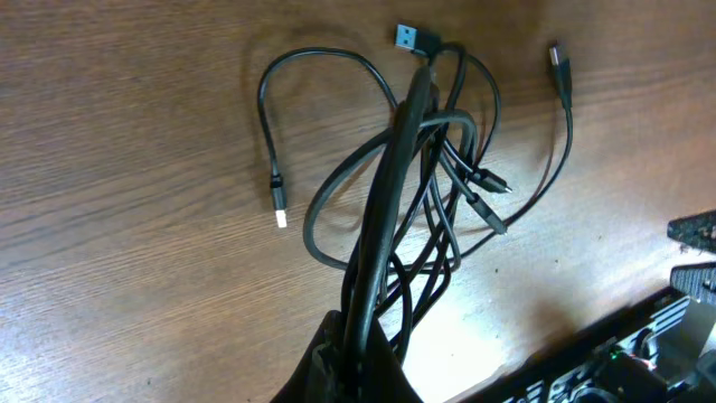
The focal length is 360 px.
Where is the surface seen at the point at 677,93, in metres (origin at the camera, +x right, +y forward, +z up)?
(0.320, 0.361, 0.109)

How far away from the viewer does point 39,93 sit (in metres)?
0.159

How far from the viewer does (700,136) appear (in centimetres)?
41.1

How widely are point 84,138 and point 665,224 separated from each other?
1.976 ft

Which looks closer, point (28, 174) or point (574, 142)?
point (28, 174)

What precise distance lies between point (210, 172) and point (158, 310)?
0.094 m

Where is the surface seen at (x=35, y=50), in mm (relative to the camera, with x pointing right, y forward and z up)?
(-138, 153, 64)

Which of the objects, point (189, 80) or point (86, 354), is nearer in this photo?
point (189, 80)

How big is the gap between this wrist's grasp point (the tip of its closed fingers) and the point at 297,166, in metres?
0.144

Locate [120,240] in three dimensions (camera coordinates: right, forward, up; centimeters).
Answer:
(-13.0, 19.6, -2.1)

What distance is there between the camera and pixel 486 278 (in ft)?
1.134

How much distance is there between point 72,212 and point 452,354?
34.3 cm

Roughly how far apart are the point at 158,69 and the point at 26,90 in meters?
0.053

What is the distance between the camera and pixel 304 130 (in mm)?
216

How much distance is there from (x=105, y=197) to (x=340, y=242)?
142mm

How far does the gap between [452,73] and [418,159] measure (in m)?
0.062

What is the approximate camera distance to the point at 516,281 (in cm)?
37.0

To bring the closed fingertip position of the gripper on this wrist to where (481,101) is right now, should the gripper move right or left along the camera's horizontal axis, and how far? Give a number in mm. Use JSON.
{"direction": "right", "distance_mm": 90}

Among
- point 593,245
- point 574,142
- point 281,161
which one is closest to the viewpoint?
point 281,161

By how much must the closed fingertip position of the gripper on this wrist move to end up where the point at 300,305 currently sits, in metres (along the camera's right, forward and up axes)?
(-0.042, 0.170, -0.041)

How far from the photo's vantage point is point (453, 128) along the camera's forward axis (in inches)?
10.27

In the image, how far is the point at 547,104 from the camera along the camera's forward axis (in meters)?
0.291

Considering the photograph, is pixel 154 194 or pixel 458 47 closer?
pixel 154 194

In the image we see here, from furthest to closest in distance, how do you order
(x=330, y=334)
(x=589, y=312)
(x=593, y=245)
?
(x=589, y=312) → (x=593, y=245) → (x=330, y=334)

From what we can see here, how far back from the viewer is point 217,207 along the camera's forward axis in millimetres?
212

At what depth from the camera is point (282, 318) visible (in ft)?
0.863

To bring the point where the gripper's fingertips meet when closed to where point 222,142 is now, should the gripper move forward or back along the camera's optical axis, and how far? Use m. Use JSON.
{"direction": "forward", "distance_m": 0.104}
